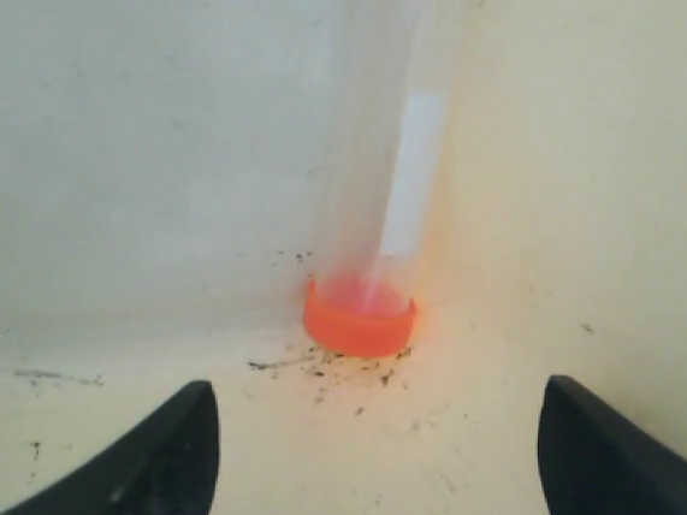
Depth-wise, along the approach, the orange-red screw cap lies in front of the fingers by 0.076m.
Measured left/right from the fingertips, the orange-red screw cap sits 0.007m left.
